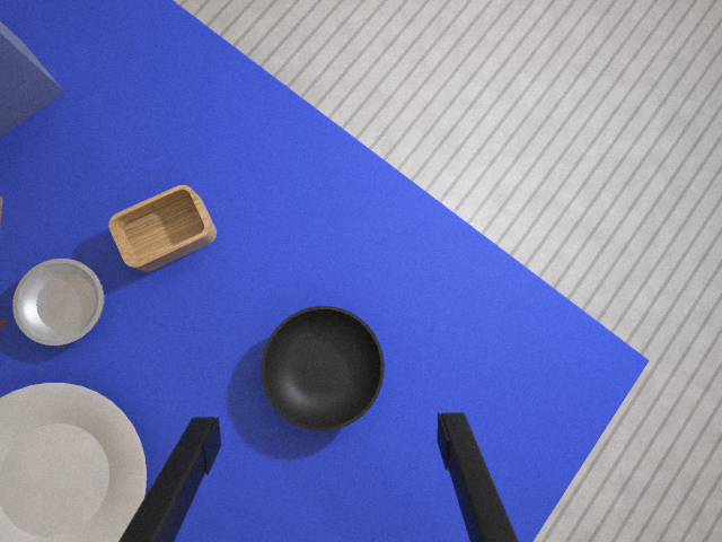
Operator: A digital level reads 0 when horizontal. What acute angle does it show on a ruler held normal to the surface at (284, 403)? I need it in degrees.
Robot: approximately 37 degrees
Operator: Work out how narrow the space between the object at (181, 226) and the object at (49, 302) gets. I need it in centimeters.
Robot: approximately 2.9 centimeters
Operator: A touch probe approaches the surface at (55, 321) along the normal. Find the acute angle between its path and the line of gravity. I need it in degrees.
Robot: approximately 0 degrees
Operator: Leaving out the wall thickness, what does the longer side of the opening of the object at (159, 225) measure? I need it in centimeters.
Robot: approximately 7.0 centimeters
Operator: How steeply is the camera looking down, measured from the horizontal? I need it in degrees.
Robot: approximately 81 degrees
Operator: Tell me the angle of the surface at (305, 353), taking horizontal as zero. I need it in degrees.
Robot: approximately 0 degrees
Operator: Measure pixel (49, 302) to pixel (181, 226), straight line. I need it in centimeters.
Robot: approximately 13.2 centimeters
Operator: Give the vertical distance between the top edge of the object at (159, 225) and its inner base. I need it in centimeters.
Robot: approximately 2.3 centimeters
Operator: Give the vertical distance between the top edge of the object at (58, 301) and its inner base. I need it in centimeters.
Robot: approximately 1.2 centimeters
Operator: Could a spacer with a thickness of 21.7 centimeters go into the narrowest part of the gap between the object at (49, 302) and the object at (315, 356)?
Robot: no
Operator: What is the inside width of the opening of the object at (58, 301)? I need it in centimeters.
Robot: approximately 6.7 centimeters
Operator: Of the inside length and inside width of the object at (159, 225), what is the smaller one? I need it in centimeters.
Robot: approximately 4.4 centimeters
